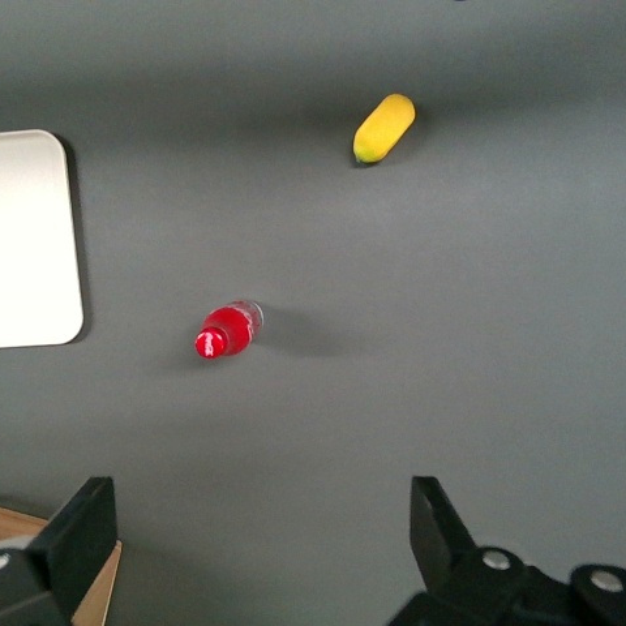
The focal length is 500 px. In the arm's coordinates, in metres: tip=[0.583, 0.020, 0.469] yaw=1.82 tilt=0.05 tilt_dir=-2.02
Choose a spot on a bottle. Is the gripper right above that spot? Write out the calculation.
Bottle: at (228, 326)
Going straight down, the gripper lands at: (299, 319)
Offset right in the picture: about -0.063 m
Offset up in the picture: about 0.011 m
Picture right, in the arm's axes = (cos(yaw), sin(yaw)) = (cos(1.82), sin(1.82)) = (-0.247, 0.969)
Picture up, in the arm's axes = (-sin(yaw), cos(yaw)) = (-0.969, -0.247)
Move = offset right * picture right + offset up * picture up = -0.063 * (-0.247, 0.969) + 0.011 * (-0.969, -0.247) = (0.005, -0.064) m
Goal = tip + move = (0.583, 0.020) + (0.005, -0.064) = (0.588, -0.044) m
Length of the move = sqrt(0.005^2 + (-0.064)^2) = 0.064 m
Lined up (within 0.02 m)? 0.064 >= 0.02, so no
